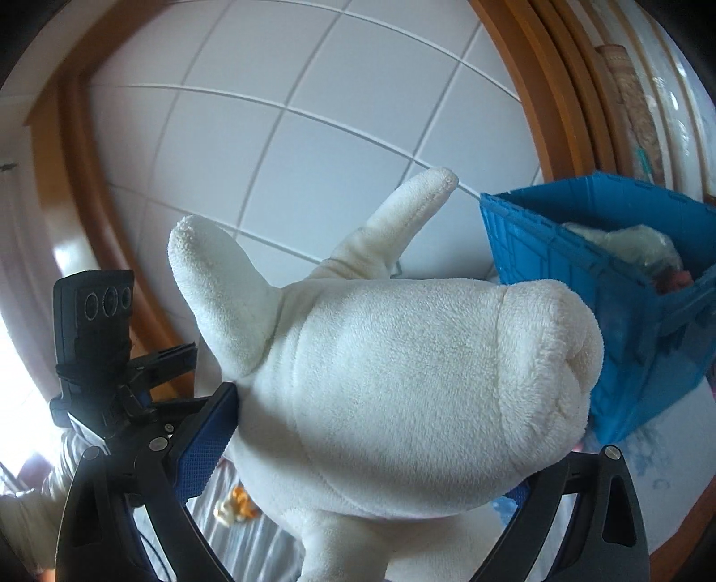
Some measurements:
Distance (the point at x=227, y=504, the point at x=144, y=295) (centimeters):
78
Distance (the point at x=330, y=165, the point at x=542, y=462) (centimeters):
85
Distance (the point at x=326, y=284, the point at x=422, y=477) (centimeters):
8
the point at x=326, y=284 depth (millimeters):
115
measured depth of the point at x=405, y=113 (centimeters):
68
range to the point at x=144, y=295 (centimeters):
80
